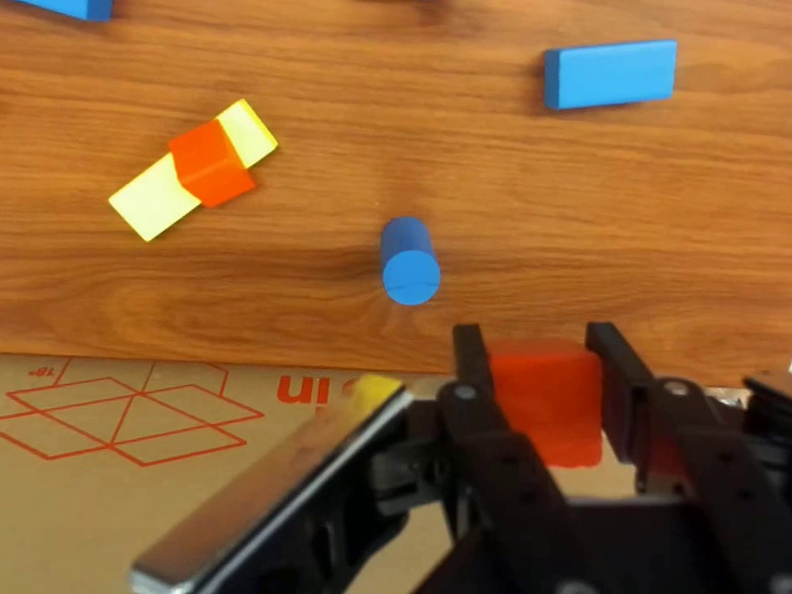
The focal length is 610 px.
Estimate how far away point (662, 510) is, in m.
0.10
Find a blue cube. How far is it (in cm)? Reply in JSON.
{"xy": [617, 73], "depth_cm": 29.6}
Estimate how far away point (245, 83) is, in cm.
31.2
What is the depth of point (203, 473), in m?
0.32
